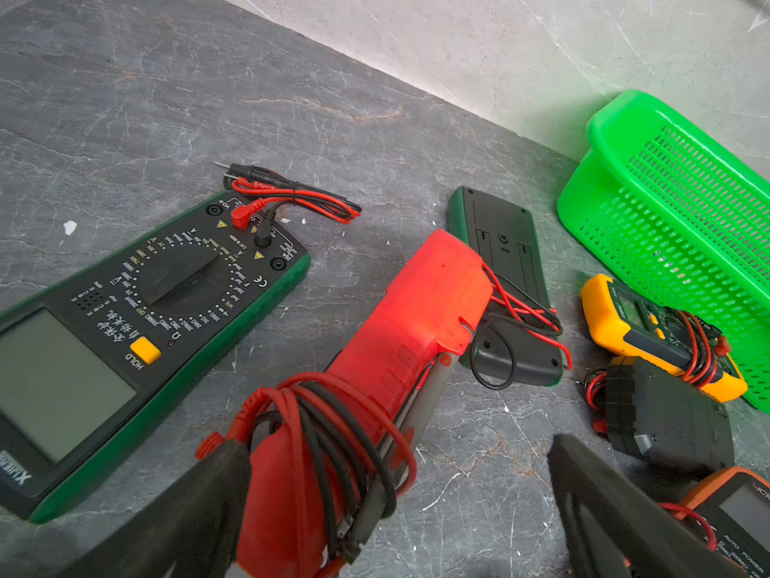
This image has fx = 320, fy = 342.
Which side should I shove the large green-edged multimeter at (113, 341) from, left or right, so it slides out of the frame across the more distant side edge?
left
Should a gripper that must stay clear of the red multimeter at (418, 321) avoid moving left from the large green-edged multimeter at (113, 341), as seen by the camera?
no
